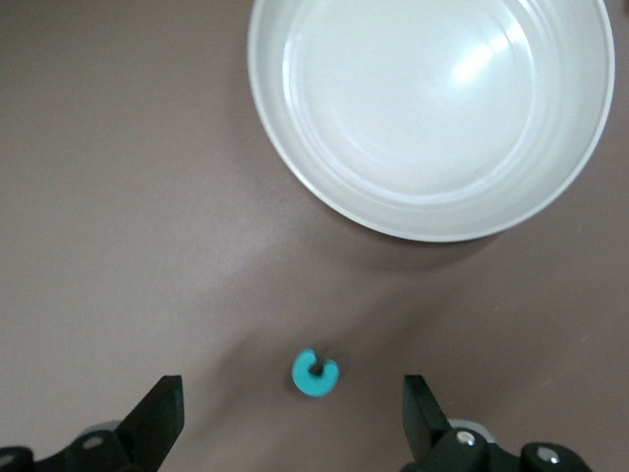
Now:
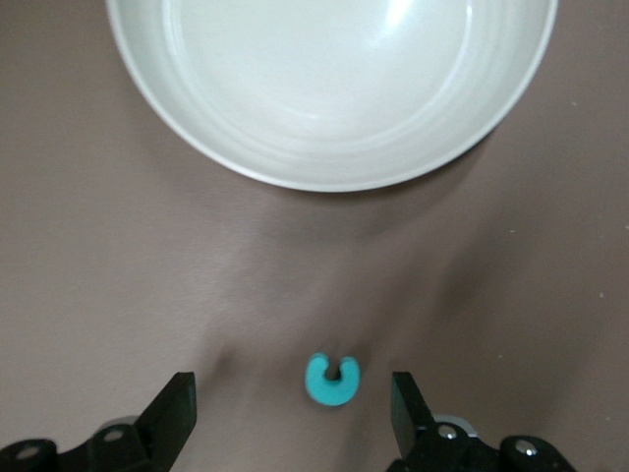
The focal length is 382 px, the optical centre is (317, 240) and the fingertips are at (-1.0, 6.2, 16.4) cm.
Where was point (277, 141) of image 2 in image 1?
[339, 168]
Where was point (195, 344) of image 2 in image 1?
[213, 310]
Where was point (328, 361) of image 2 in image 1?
[316, 358]
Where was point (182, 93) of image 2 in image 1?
[280, 103]
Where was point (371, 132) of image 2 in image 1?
[416, 190]
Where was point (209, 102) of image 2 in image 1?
[298, 117]
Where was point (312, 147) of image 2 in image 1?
[364, 185]
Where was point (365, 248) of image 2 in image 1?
[376, 278]
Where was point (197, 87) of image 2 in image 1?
[293, 101]
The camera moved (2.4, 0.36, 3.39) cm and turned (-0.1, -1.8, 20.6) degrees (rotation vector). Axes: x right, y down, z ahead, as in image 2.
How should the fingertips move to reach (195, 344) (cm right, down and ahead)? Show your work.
Match in image 1: (213, 310)
Lens distortion: small
Corrected for the turn = (213, 310) rotated by (0.1, 1.8, -20.6) degrees = (256, 339)
Disparity in x = 256 − 195 = 61 px
Pixels from centre = 256 − 317 = -61 px
Depth = (focal length × move right − pixels from centre × move ahead) / disparity = (382 × 2.4 − (-61) × 3.39) / 61 = (916.8 − (-206.79)) / 61 = 1123.59 / 61 = 18.4 cm
Right of the camera = (x − centre x) × depth / focal length = (195 − 317) × 18.4 / 382 = -5.9 cm
Down from the camera = (y − centre y) × depth / focal length = (344 − 240) × 18.4 / 382 = 5.0 cm
Offset = (right, down, depth) − fingertips = (-5.9, 5.0, 18.4) − (-1.0, 6.2, 16.4) = (-4.9, -1.2, 2.0) cm
Between the fingers? no
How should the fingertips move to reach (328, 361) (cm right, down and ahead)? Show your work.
Match in image 1: (316, 358)
Lens distortion: small
Corrected for the turn = (316, 358) rotated by (0.1, 1.8, -20.6) degrees = (369, 348)
Disparity in x = 369 − 328 = 41 px
Pixels from centre = 369 − 317 = 52 px
Depth = (focal length × move right − pixels from centre × move ahead) / disparity = (382 × 2.4 − 52 × 3.39) / 41 = (916.8 − 176.28) / 41 = 740.52 / 41 = 18.1 cm
Right of the camera = (x − centre x) × depth / focal length = (328 − 317) × 18.1 / 382 = 0.5 cm
Down from the camera = (y − centre y) × depth / focal length = (361 − 240) × 18.1 / 382 = 5.7 cm
Offset = (right, down, depth) − fingertips = (0.5, 5.7, 18.1) − (-1.0, 6.2, 16.4) = (1.5, -0.5, 1.7) cm
Between the fingers? no
